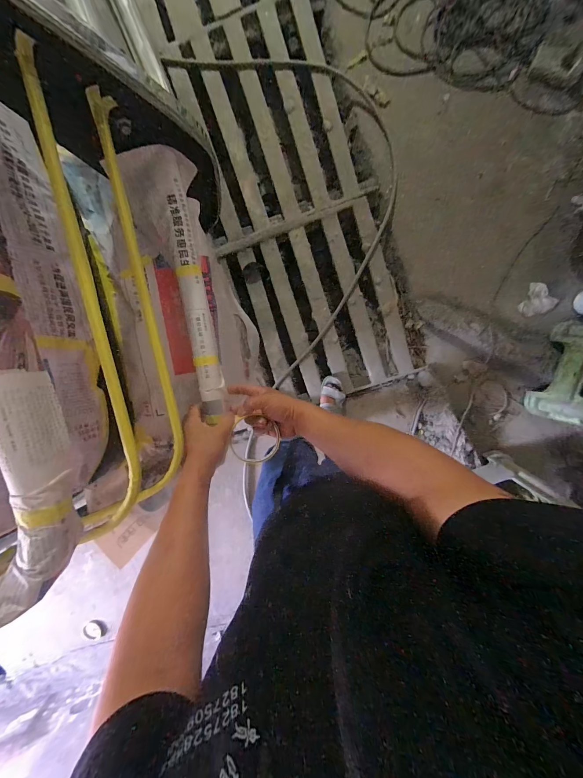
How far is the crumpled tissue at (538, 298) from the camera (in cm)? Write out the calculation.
Edges: (519, 303), (558, 303)
Physical size ≈ 15.9 cm
Size in the image = 558 - 519 = 39 px
Focal length ≈ 290 px
Distance = focal length × physical size / size in the image = 290 × 15.9 / 39 = 118.2 cm
